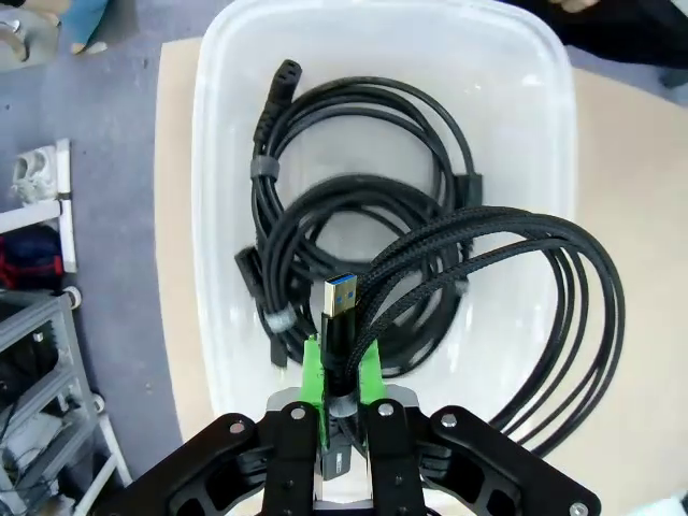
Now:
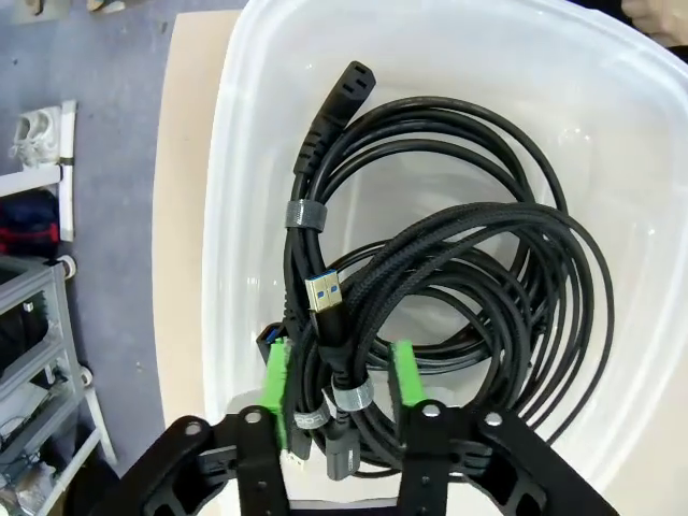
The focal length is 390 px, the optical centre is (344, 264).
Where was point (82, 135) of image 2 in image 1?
[77, 171]
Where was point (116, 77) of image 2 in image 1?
[105, 114]
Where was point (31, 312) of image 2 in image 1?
[41, 342]
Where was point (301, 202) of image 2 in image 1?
[259, 157]
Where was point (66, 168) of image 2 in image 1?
[64, 202]
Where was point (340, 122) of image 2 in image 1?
[282, 102]
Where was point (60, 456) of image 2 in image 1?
[78, 487]
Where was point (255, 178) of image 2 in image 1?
[222, 135]
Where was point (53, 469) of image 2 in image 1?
[72, 501]
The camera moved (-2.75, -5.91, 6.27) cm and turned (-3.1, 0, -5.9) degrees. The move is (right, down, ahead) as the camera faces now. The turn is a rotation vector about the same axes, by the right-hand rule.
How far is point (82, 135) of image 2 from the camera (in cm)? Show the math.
Match in image 1: (77, 171)
Lens distortion: too large to triangulate
Depth ≈ 107.5 cm
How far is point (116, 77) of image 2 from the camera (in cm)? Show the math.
Match in image 1: (105, 114)
Lens distortion: too large to triangulate
Depth ≈ 101.5 cm
